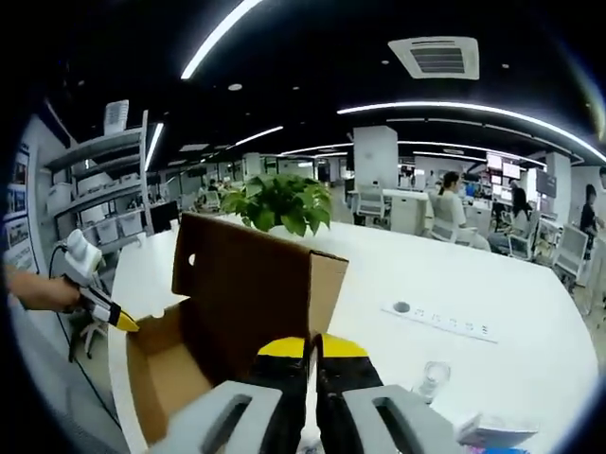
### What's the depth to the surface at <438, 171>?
487.7 centimetres.

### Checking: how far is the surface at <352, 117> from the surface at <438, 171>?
300.4 centimetres.

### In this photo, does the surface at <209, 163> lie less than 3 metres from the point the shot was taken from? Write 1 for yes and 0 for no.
0

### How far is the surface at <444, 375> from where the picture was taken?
12.9 centimetres.

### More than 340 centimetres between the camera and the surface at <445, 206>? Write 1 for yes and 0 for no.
0

